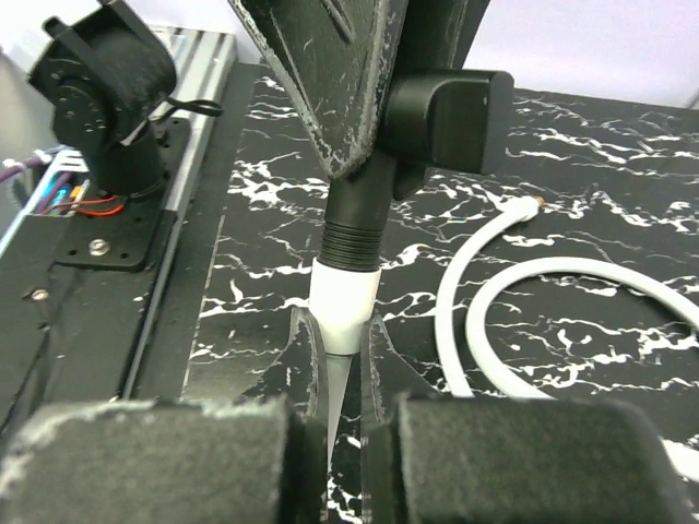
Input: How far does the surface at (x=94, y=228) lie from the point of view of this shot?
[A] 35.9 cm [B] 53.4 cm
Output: [A]
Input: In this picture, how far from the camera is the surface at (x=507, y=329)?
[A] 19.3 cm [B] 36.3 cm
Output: [B]
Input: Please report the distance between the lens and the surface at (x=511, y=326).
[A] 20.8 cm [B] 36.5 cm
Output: [B]
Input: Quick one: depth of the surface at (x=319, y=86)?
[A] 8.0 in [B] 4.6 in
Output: [B]
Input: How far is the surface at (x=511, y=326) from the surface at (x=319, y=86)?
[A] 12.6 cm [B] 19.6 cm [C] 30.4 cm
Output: [C]
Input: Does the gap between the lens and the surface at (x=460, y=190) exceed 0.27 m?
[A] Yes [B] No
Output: [A]
